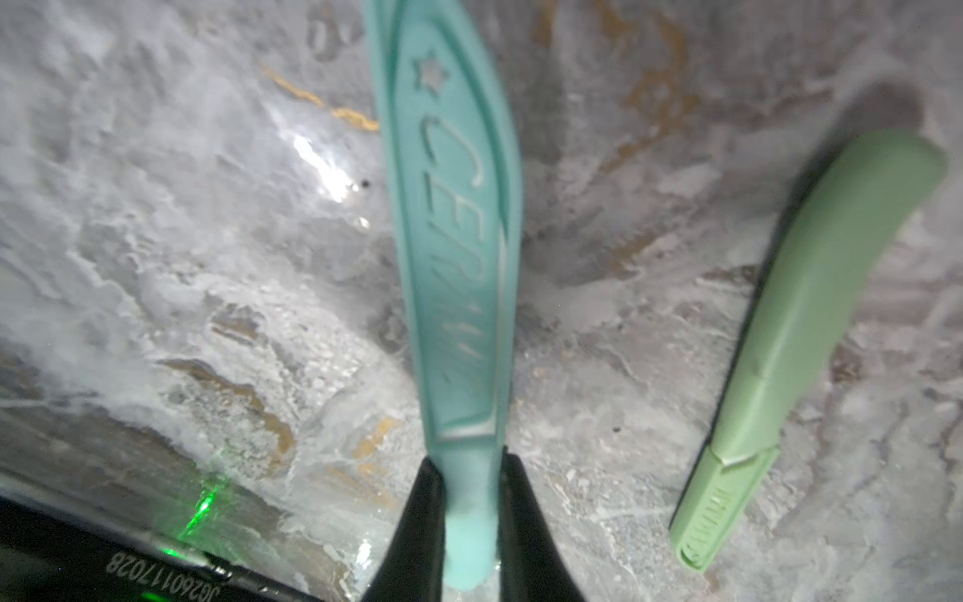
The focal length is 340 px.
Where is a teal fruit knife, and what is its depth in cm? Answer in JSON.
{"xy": [834, 264], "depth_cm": 6.9}
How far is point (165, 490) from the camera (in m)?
0.121
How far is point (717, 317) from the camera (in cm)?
8.6
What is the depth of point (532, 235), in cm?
7.4
